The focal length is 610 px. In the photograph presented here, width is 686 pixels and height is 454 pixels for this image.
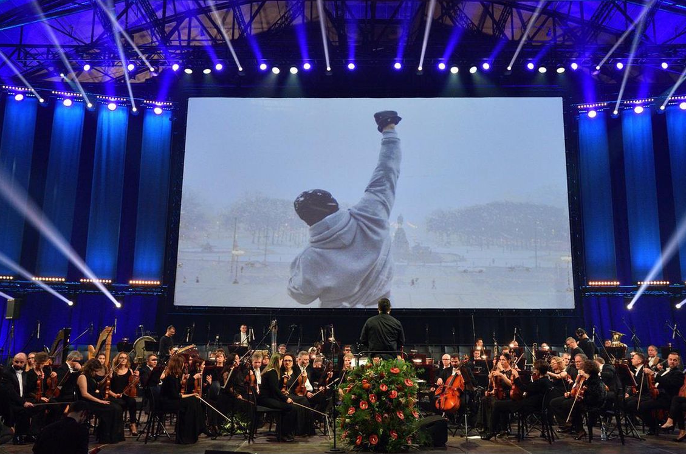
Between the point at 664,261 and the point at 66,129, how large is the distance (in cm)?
1504

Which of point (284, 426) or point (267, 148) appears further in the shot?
point (267, 148)

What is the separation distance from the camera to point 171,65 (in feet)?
45.4

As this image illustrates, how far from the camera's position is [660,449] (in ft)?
22.9

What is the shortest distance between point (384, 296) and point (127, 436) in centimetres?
629

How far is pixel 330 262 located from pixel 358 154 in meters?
2.56

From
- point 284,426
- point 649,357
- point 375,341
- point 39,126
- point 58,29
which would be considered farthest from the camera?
point 39,126

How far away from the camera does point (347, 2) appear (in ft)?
47.3

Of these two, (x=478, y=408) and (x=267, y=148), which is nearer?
(x=478, y=408)

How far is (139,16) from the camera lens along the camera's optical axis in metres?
14.0

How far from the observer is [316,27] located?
51.7 feet

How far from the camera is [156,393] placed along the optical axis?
318 inches

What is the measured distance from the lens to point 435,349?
13101mm

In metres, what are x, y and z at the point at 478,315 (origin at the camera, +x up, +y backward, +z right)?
(-1.95, -13.47, 3.01)

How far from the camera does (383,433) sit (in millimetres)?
6302

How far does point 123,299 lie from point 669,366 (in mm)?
11753

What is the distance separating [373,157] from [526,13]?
5109mm

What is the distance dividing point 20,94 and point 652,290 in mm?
15662

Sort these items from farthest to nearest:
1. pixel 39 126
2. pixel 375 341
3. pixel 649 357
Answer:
pixel 39 126, pixel 649 357, pixel 375 341

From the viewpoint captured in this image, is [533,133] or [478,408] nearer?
[478,408]

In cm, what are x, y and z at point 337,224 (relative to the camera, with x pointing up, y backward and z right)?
(5, -1365, -12)

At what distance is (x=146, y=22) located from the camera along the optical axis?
13.7 meters

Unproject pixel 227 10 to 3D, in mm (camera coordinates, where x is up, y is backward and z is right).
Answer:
(5114, -14406, -2718)
